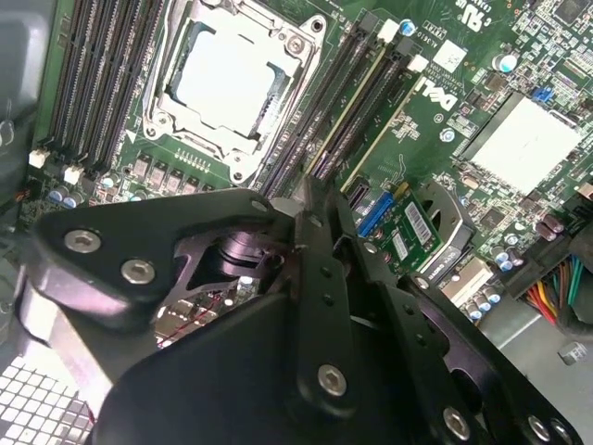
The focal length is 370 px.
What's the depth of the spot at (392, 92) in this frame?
18.7 centimetres
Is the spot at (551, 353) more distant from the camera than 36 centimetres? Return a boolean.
false
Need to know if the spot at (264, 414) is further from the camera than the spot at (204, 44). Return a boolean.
false
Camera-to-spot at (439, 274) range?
17.2 centimetres
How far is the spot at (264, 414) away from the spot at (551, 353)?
23.0 centimetres
